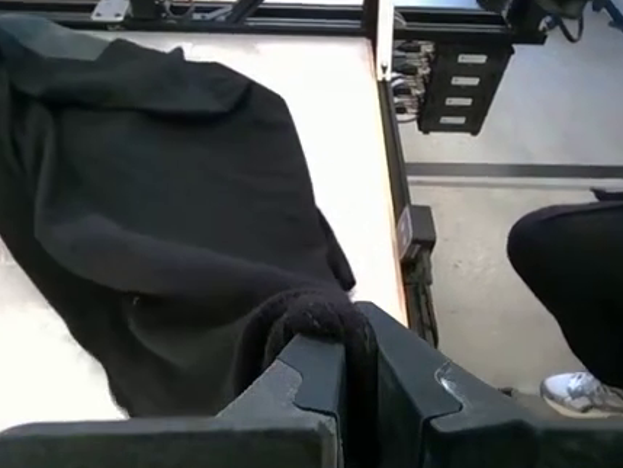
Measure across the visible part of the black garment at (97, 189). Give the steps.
Actual size ~ 33.5 cm
Edge pixels: (8, 249), (258, 84)
Size in the image = sqrt((258 - 8)**2 + (249 - 84)**2) = 300 px
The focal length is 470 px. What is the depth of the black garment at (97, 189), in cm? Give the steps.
Distance from the camera = focal length * actual size / size in the image = 470 * 33.5 / 300 = 52.5 cm
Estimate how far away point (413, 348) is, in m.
0.079
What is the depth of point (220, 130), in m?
0.552
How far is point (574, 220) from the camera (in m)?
0.796
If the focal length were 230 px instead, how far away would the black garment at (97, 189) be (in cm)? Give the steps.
Distance from the camera = focal length * actual size / size in the image = 230 * 33.5 / 300 = 25.7 cm
